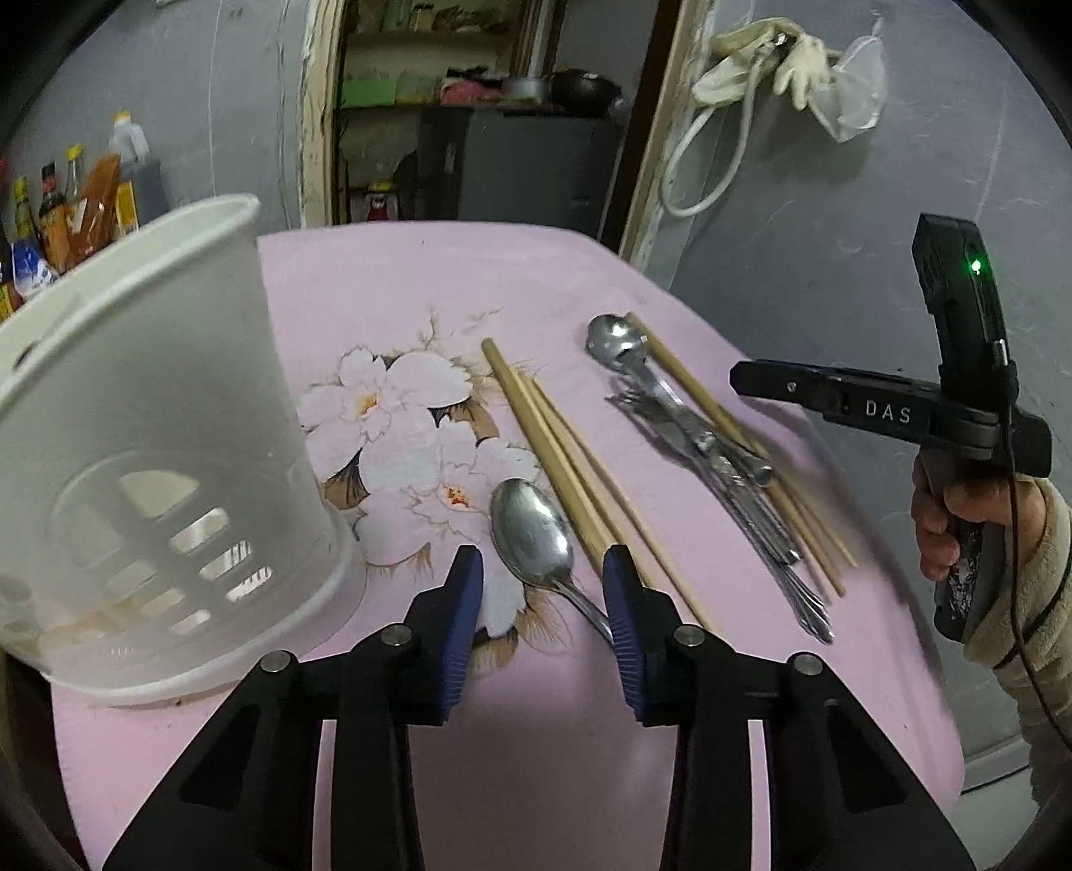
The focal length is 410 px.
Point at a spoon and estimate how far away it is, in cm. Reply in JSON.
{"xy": [530, 537], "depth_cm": 15.6}
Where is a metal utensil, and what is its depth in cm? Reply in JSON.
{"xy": [616, 343], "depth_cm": 25.7}
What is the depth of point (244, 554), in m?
0.081
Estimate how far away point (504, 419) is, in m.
0.214
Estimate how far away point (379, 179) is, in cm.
148.7
